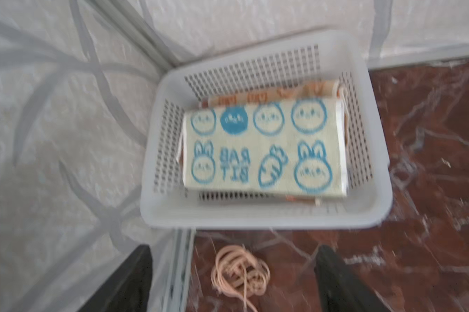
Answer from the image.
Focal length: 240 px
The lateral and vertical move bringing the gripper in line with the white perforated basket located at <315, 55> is 14.0 cm right and 1.0 cm up.
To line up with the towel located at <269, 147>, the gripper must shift right.
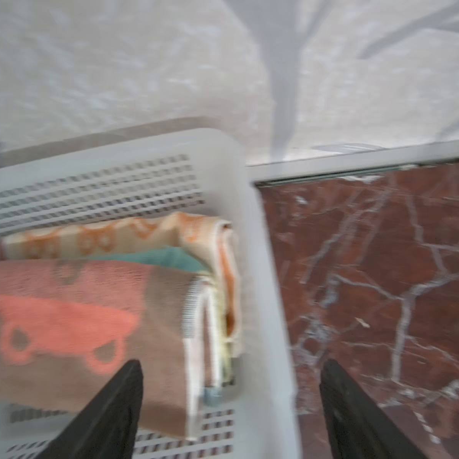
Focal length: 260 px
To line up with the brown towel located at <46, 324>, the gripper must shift left.
